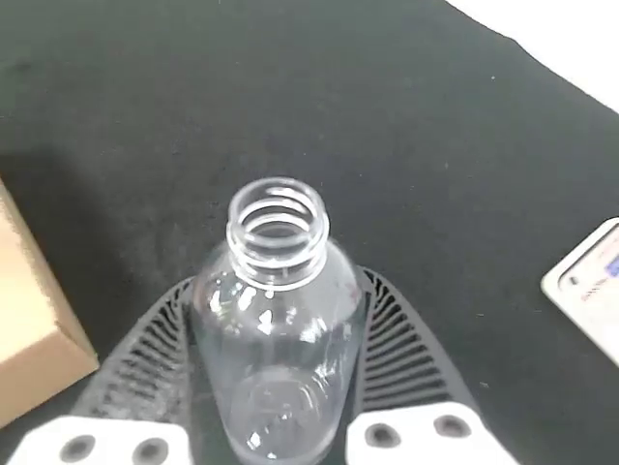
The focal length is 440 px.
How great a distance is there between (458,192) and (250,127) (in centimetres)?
13.2

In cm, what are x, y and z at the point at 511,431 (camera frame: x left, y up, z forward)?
(-9.2, -9.0, 19.6)

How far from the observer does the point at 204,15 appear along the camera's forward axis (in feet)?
1.038

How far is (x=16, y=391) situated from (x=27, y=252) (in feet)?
0.168

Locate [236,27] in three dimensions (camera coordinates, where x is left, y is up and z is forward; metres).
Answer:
(0.048, 0.142, 0.313)

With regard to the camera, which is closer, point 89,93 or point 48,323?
point 48,323

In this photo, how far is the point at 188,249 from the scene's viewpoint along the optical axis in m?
0.230

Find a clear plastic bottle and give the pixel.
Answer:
(279, 330)

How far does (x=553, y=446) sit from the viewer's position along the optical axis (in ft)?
0.637

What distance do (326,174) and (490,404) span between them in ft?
0.475

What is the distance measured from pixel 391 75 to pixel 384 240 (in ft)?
0.417

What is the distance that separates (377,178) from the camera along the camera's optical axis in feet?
0.850

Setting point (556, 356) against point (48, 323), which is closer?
point (48, 323)

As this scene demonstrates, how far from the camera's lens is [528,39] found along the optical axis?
12.82 inches

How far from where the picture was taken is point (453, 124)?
282 mm

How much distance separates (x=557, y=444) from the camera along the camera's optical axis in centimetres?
19.5

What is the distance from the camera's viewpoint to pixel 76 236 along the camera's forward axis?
0.749ft

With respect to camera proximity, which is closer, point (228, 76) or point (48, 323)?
point (48, 323)
